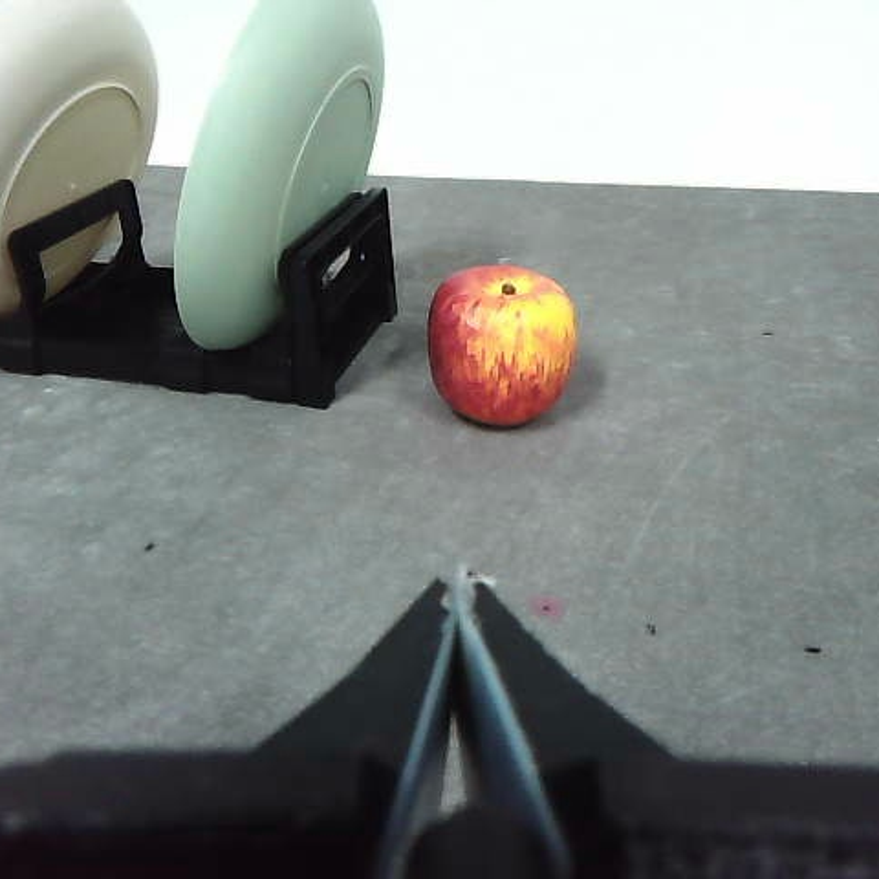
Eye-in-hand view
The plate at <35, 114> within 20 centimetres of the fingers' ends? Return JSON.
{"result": false}
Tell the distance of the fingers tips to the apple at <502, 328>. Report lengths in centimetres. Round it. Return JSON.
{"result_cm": 24}
